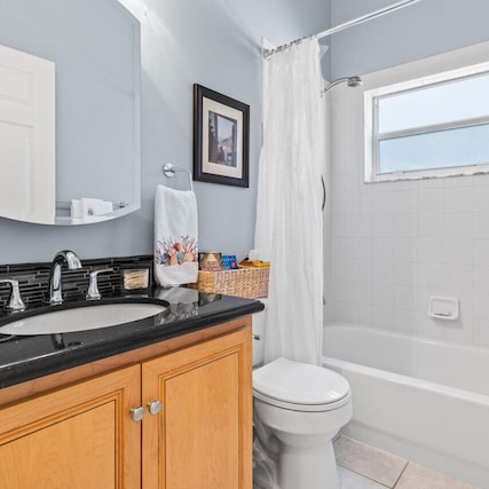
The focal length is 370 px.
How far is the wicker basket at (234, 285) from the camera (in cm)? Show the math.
Endpoints: (188, 285), (269, 285)
Physical size ≈ 36.9 cm
Size in the image = 269 - 188 = 81 px
Depth = focal length · physical size / size in the image = 370 · 36.9 / 81 = 168.6 cm
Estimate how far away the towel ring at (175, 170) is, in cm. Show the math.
Endpoints: (162, 165), (193, 183)
Physical size ≈ 15.6 cm
Size in the image = √((193 - 162)² + (183 - 165)²) = 36 px
Depth = focal length · physical size / size in the image = 370 · 15.6 / 36 = 160.3 cm
